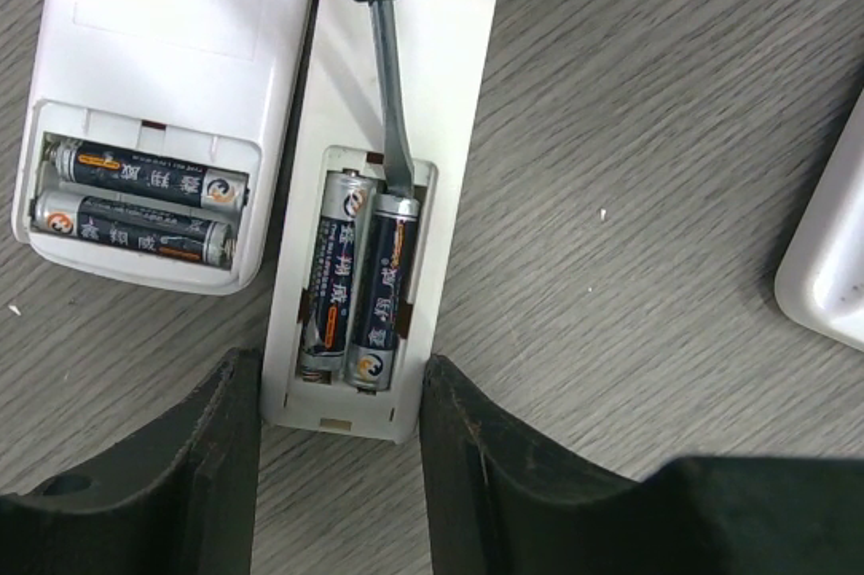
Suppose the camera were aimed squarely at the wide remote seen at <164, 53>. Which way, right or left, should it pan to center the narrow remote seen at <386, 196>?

right

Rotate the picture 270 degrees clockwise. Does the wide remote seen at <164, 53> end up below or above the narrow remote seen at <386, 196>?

below

